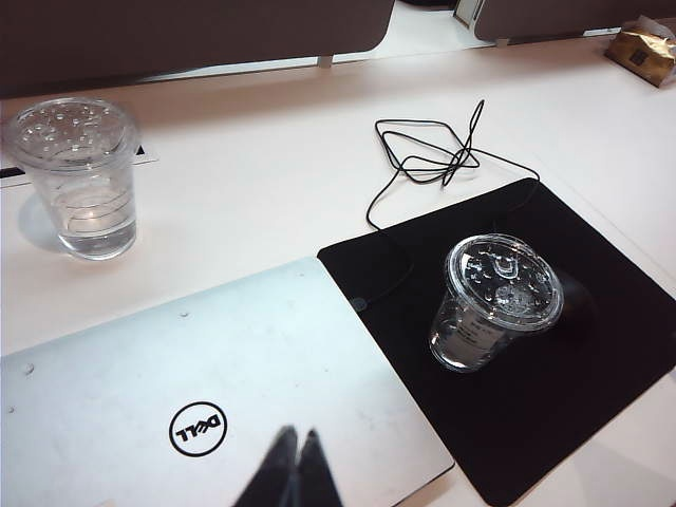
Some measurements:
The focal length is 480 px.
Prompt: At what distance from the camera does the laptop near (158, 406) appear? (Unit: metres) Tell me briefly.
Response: Roughly 0.357 metres.

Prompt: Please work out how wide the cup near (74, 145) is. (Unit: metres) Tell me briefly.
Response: Best guess: 0.088 metres.

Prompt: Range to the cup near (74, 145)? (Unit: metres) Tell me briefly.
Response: Roughly 0.372 metres.

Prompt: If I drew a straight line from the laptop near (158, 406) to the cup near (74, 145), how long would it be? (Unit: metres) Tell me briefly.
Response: Around 0.210 metres.

